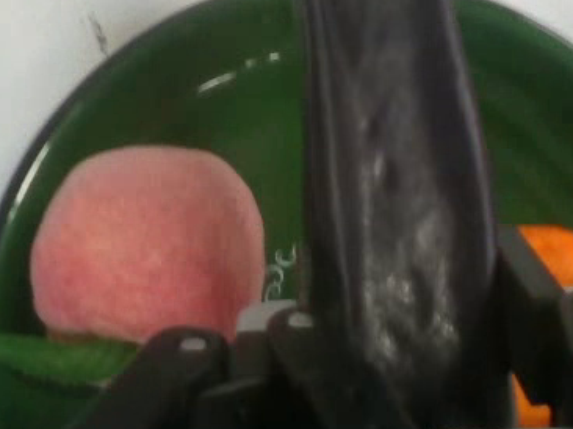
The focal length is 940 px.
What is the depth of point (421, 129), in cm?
16.9
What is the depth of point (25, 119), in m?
0.330
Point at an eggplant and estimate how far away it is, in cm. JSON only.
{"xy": [398, 273], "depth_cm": 16.1}
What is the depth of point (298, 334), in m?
0.130
